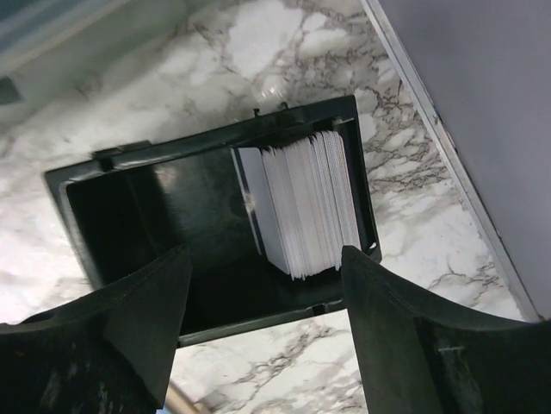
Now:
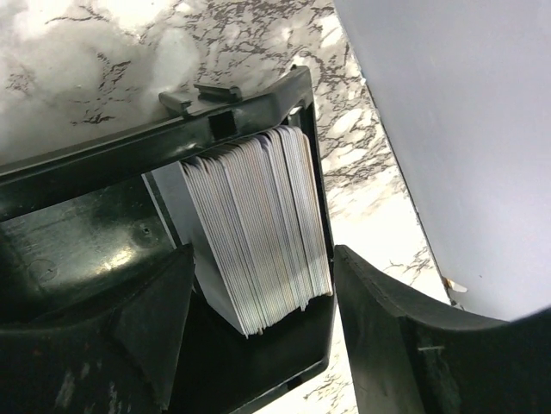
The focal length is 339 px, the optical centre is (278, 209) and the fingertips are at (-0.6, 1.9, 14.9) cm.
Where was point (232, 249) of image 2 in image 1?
[287, 211]
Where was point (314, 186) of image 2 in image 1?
[347, 173]
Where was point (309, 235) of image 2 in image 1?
[342, 208]
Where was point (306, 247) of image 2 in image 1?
[340, 217]
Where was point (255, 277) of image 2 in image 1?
[301, 234]
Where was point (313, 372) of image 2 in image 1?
[335, 306]
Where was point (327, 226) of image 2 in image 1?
[369, 214]
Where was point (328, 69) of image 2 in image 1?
[384, 98]
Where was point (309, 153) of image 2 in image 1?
[343, 149]
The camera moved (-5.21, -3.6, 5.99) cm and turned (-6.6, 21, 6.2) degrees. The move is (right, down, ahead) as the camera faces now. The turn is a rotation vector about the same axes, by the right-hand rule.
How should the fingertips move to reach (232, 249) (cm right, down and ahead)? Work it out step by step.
In image 1: (287, 211)
Lens distortion: small
Corrected for the turn = (287, 211) rotated by (6.6, -21, -6.2) degrees = (156, 176)
Shift in x = 156 − 232 = -76 px
Pixels from centre = 156 − 278 = -122 px
Depth = (focal length × move right − pixels from centre × move ahead) / shift = (339 × (-5.21) − (-122) × 5.99) / (-76) = (-1766.19 − (-730.78)) / (-76) = -1035.41 / (-76) = 13.6 cm
Right of the camera = (x − centre x) × depth / focal length = (232 − 278) × 13.6 / 339 = -1.8 cm
Down from the camera = (y − centre y) × depth / focal length = (249 − 209) × 13.6 / 339 = 1.6 cm
From the fingertips = (right, down, depth) − fingertips = (-1.8, 1.6, 13.6) − (-0.6, 1.9, 14.9) = (-1.2, -0.3, -1.3) cm
If I closed now, would that point be between the fingertips? maybe
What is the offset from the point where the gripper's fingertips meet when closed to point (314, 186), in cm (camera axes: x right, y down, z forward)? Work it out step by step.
In image 1: (347, 173)
Lens distortion: small
Corrected for the turn = (347, 173) rotated by (6.6, -21, -6.2) degrees = (215, 132)
Shift in x = 215 − 314 = -99 px
Pixels from centre = 215 − 278 = -63 px
Depth = (focal length × move right − pixels from centre × move ahead) / shift = (339 × (-5.21) − (-63) × 5.99) / (-99) = (-1766.19 − (-377.37)) / (-99) = -1388.82 / (-99) = 14.0 cm
Right of the camera = (x − centre x) × depth / focal length = (314 − 278) × 14.0 / 339 = 1.5 cm
Down from the camera = (y − centre y) × depth / focal length = (186 − 209) × 14.0 / 339 = -0.9 cm
From the fingertips = (right, down, depth) − fingertips = (1.5, -0.9, 14.0) − (-0.6, 1.9, 14.9) = (2.1, -2.8, -0.9) cm
If I closed now, would that point be between the fingertips? no
